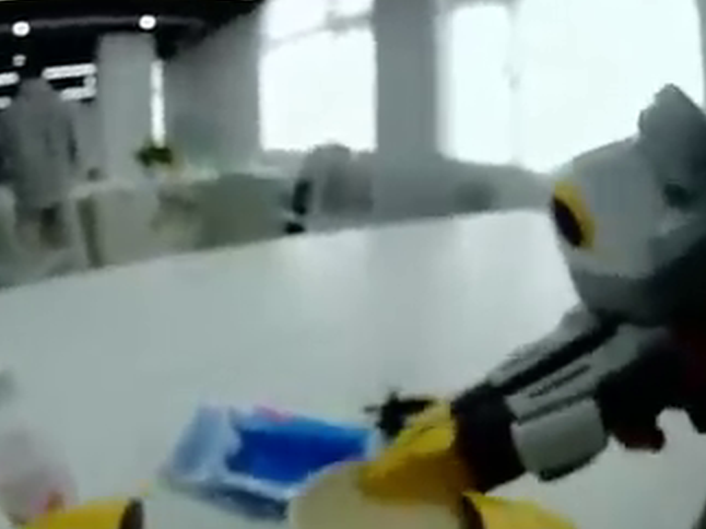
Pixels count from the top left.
1. Now determine: the spot at pixel column 97, row 412 or the spot at pixel column 641, row 101, which is farther from the camera?
spot at pixel column 641, row 101
2. please estimate depth for the spot at pixel column 490, row 60
(in m)
2.71
3. Let me know the depth of the spot at pixel column 64, row 405. (in m)
0.46
